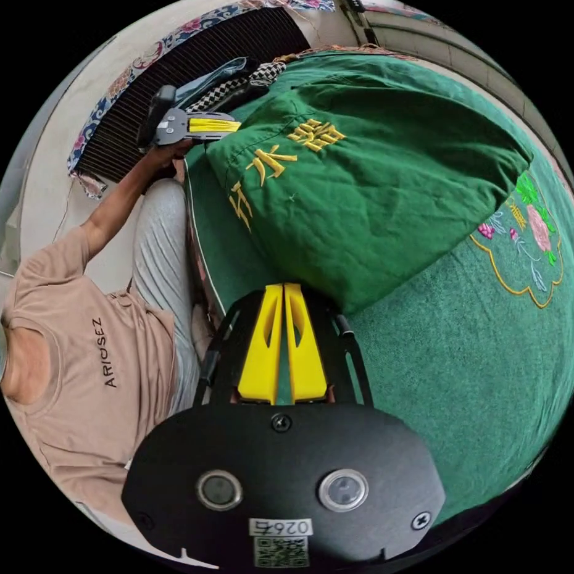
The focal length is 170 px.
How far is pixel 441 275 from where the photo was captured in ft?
0.494

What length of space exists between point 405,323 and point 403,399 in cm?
8.8

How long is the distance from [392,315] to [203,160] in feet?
1.884

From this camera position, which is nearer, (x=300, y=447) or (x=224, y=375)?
(x=300, y=447)

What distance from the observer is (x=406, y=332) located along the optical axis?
0.525 feet

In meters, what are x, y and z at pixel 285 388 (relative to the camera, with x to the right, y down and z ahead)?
(-0.002, 0.130, 0.200)

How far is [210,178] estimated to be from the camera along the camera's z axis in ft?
1.129

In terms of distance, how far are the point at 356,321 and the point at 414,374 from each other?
93 millimetres

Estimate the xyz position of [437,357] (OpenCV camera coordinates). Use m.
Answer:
(0.166, 0.076, 0.137)

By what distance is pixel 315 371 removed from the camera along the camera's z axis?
66 millimetres

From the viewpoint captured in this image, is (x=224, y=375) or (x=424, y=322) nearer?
(x=224, y=375)

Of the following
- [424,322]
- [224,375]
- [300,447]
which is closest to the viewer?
[300,447]

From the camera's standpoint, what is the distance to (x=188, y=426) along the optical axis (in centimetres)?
4.0

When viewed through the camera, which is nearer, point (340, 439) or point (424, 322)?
point (340, 439)

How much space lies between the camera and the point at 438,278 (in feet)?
0.498

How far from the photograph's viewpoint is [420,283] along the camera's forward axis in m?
0.161

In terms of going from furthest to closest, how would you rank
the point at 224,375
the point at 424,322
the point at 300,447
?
the point at 424,322 → the point at 224,375 → the point at 300,447

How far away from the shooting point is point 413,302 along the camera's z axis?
162mm

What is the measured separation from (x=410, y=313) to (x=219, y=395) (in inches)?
7.66

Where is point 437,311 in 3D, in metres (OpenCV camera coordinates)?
(0.167, 0.026, 0.147)

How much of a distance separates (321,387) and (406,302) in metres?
0.161

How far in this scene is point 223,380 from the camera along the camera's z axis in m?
0.062

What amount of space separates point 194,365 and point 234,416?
549mm
